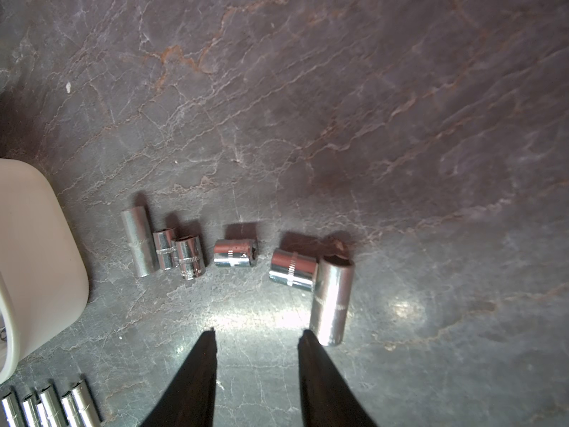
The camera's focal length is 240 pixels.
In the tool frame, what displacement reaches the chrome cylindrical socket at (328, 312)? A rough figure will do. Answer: The gripper should go 4 cm right, 2 cm down and 4 cm forward.
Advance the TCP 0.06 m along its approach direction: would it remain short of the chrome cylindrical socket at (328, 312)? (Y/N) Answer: N
